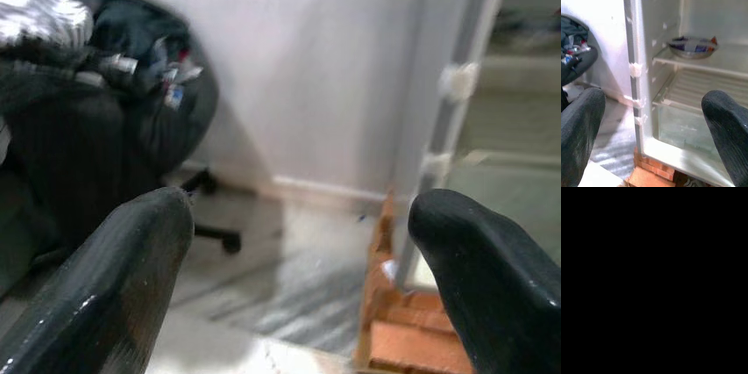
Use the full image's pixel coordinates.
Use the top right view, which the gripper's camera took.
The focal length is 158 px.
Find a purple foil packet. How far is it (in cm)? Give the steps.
Pixel: (693, 43)
Edges: (670, 42), (715, 47)
Span in pixels = sqrt((715 - 670)^2 + (47 - 42)^2) = 45 px
Physical span: about 14.7 cm
Distance from the camera = focal length * physical span / span in pixels = 158 * 14.7 / 45 = 51.6 cm
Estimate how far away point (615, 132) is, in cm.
105.9
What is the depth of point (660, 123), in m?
0.654
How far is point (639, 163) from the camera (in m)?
0.785
